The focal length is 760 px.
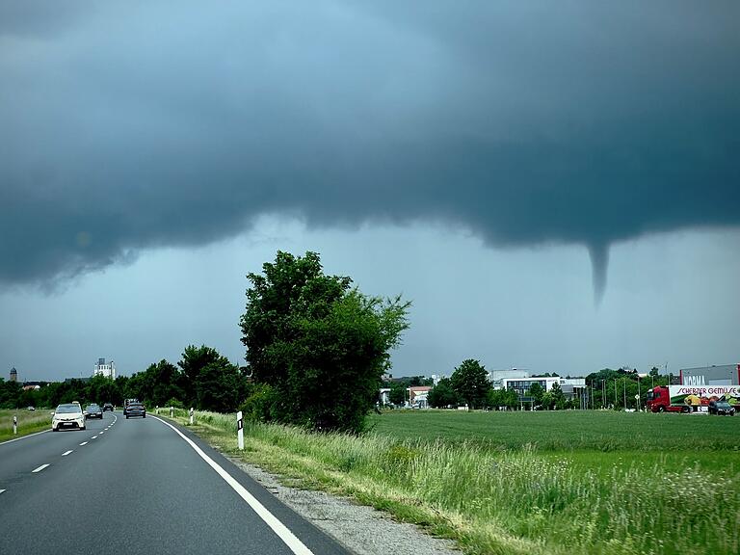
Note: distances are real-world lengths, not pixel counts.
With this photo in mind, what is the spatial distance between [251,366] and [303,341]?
69.6 ft

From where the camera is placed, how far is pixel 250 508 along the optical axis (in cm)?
1155

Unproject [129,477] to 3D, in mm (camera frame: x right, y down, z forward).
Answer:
(-5275, 4387, 16672)

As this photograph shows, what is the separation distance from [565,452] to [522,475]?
2453 centimetres

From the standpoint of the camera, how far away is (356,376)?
3459 centimetres

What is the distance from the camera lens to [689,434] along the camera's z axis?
46.4 m

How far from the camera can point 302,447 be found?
78.4 ft

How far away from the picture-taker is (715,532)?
930 centimetres

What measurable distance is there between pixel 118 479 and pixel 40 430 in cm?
3827

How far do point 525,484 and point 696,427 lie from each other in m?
47.1

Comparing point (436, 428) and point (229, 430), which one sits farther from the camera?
point (436, 428)

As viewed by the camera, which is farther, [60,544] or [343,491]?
[343,491]

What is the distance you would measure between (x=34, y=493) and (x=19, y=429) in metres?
40.7

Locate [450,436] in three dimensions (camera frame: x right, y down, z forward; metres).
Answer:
(5.53, 10.89, 52.22)

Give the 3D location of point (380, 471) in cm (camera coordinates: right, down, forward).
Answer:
(22, 420, 1642)

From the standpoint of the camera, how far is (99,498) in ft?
42.5

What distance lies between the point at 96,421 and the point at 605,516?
213 feet

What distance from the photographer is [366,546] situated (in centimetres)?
846

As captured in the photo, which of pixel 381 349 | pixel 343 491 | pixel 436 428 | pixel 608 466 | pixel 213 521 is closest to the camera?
pixel 213 521

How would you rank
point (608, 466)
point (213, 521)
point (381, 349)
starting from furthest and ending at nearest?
point (381, 349) → point (608, 466) → point (213, 521)

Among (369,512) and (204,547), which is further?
(369,512)

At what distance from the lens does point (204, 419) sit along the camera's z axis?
2317 inches

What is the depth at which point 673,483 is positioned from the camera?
11914 millimetres
